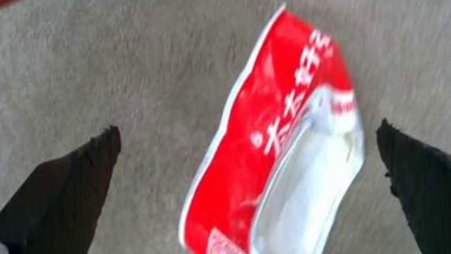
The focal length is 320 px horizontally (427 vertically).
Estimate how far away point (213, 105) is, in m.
0.281
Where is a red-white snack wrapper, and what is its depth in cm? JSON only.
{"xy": [281, 163], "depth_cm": 17.9}
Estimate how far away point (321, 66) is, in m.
0.208
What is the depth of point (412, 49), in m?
0.225
